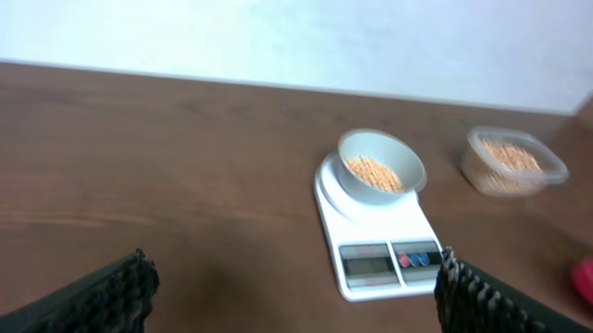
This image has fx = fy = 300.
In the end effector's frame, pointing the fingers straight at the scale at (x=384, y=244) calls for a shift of 10.8 centimetres right and 18.3 centimetres down.
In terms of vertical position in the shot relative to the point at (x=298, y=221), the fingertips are further down.
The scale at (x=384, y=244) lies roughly 31.0 centimetres from the fingertips.
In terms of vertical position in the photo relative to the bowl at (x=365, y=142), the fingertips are further down.
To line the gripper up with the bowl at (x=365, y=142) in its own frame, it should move 9.8 centimetres right and 9.3 centimetres down.
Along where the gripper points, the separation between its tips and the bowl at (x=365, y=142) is 34.5 centimetres.
